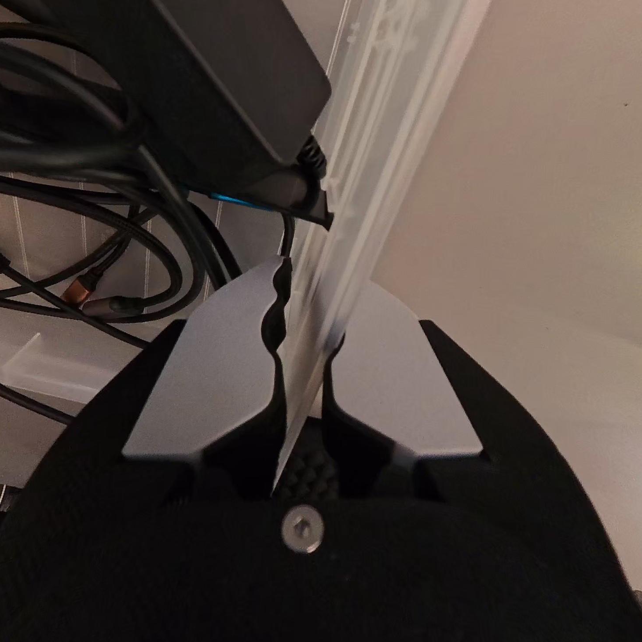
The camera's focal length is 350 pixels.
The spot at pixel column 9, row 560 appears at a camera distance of 5.3 centimeters.
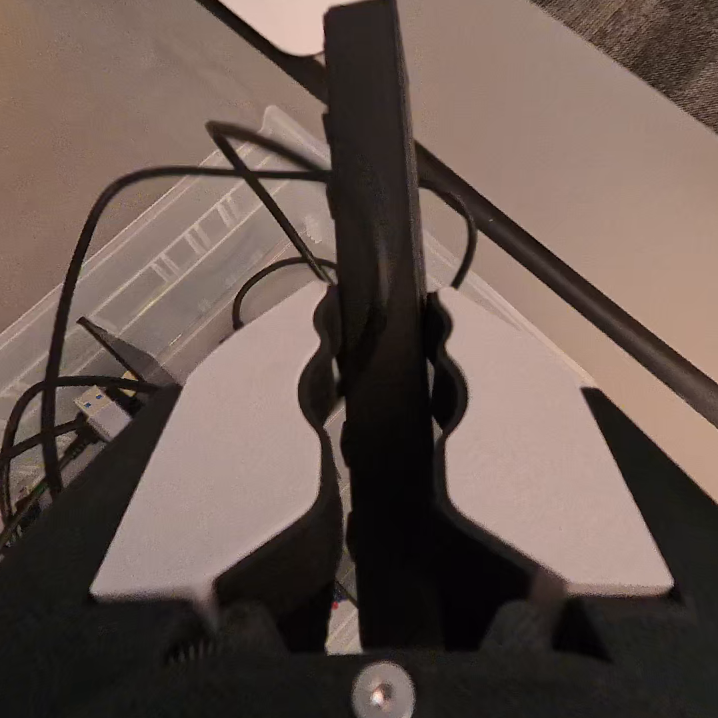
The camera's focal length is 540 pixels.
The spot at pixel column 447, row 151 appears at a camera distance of 37.4 centimeters.
